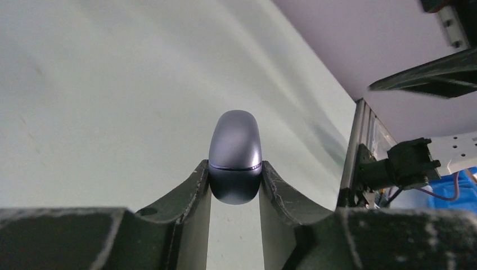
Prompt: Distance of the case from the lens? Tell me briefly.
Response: Its depth is about 11.7 centimeters.

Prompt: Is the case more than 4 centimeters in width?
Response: No.

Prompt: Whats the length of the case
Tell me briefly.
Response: It's 4.9 centimeters long.

